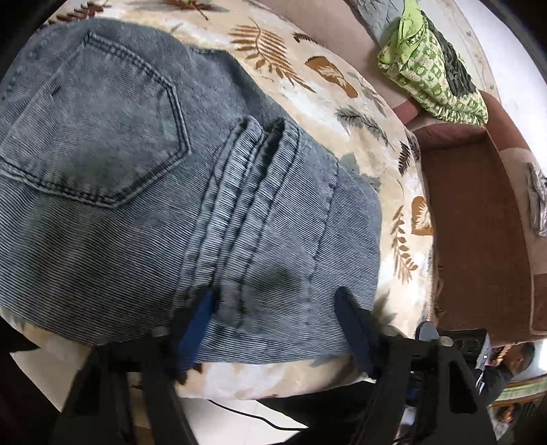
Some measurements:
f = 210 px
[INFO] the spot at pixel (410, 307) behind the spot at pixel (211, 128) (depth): 6.7 inches
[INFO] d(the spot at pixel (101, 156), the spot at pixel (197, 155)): 2.5 inches
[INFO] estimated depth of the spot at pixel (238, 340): 4.7 inches
